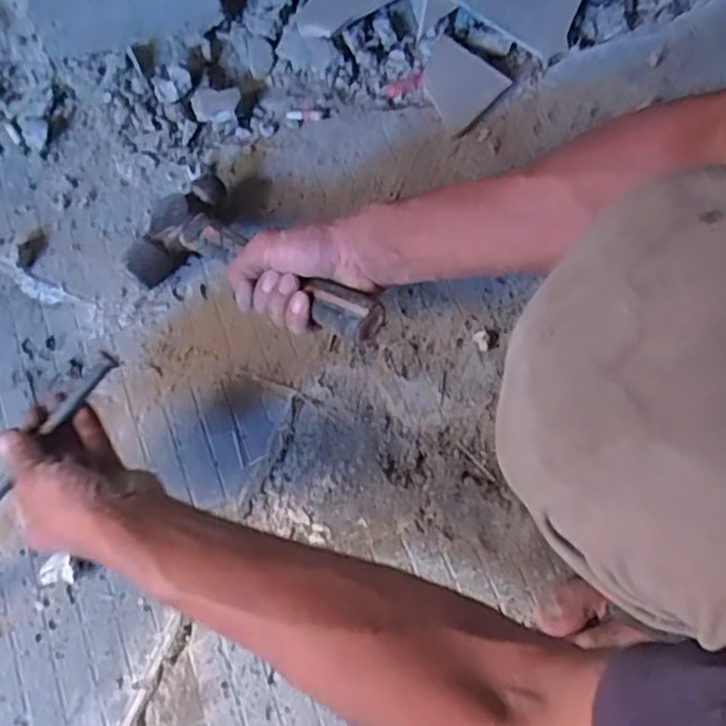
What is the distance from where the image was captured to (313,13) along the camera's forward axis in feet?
2.340

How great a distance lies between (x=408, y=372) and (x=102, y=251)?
30.1cm

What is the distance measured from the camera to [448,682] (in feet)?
1.063

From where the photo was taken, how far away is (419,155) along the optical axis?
0.675 m

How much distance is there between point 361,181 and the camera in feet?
2.191

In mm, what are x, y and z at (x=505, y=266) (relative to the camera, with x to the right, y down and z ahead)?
(100, -68, 490)

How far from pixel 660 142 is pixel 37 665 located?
1.849ft

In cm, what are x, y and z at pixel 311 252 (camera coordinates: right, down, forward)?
(-3.7, -8.0, 50.6)

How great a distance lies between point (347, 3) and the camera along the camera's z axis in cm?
71.4

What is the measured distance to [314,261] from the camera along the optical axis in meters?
0.510

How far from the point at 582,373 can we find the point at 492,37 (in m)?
0.647

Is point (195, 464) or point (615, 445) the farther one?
point (195, 464)

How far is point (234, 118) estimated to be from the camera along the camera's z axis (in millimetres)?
683

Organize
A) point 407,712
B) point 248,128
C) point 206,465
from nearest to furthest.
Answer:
point 407,712, point 206,465, point 248,128

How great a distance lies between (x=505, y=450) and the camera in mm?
223

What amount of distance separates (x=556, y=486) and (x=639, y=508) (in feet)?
0.075

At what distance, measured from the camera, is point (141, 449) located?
580 millimetres

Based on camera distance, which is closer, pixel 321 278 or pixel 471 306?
pixel 321 278

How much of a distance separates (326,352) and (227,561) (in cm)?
25.2

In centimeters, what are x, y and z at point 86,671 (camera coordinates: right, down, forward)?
(-20.7, 23.1, 52.3)

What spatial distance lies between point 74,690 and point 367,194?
48.1cm

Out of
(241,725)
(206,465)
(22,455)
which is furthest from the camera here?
(206,465)

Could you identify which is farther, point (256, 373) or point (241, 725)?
point (256, 373)
